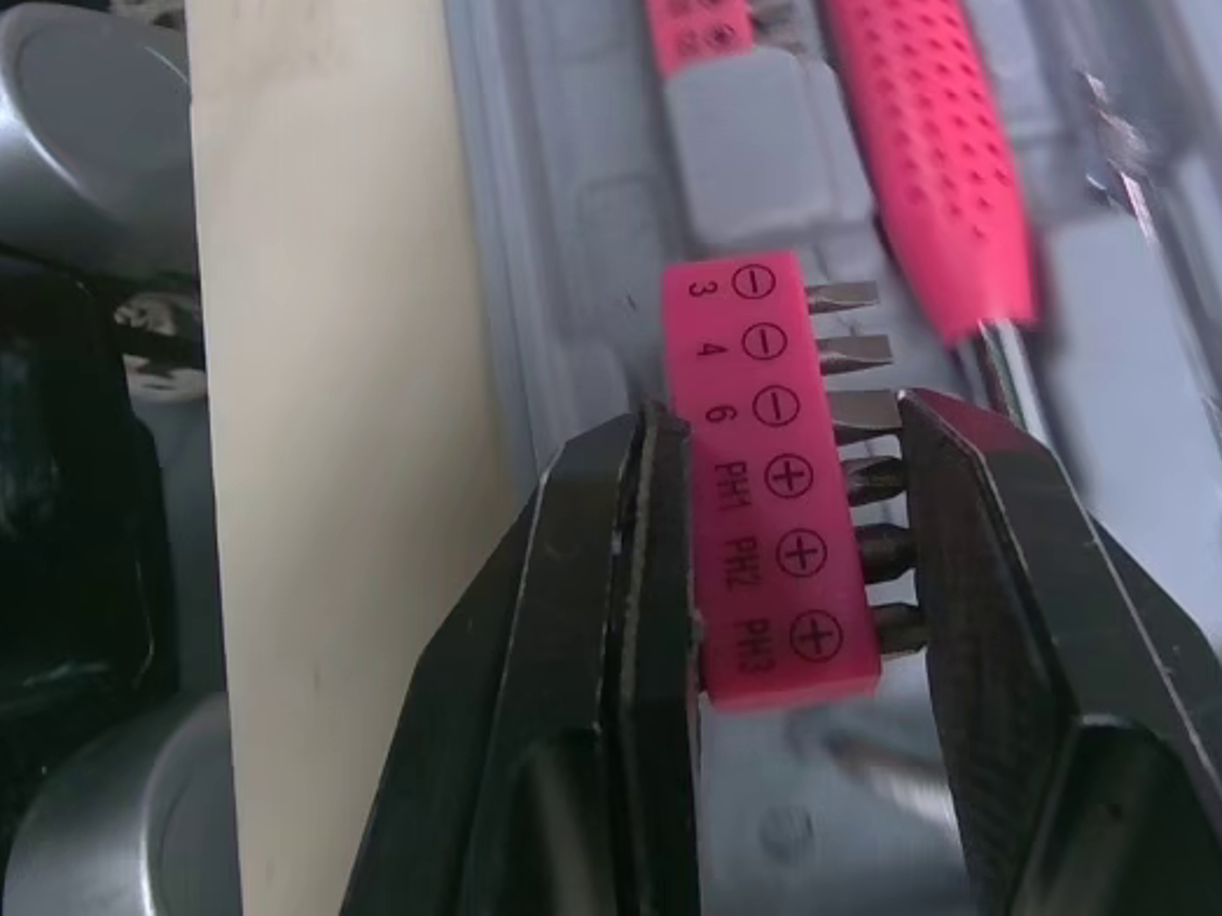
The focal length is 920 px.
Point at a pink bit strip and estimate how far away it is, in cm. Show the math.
Position in the image: (744, 358)
Opposite edges: (738, 258), (797, 703)
Apparent size = sqrt((797 - 738)**2 + (703 - 258)**2) = 449 px
Actual size ~ 4.9 cm
Distance from the camera = focal length * actual size / apparent size = 920 * 4.9 / 449 = 10.0 cm
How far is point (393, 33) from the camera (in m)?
0.160
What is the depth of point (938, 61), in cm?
13.5
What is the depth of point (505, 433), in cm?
12.9
